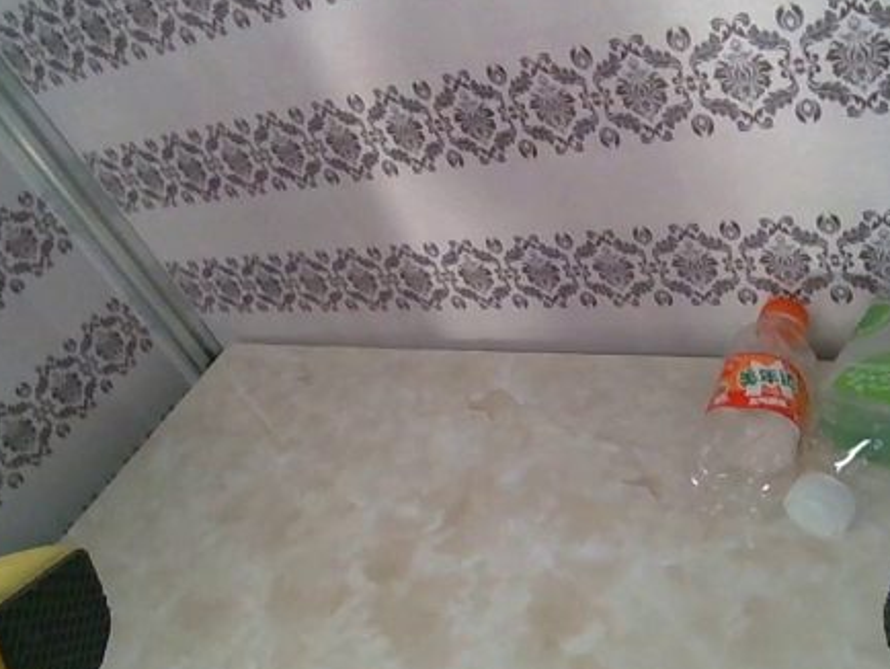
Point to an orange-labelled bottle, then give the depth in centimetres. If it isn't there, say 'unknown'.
[755, 421], 45 centimeters
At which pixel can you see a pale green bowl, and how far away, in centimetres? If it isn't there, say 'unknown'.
unknown
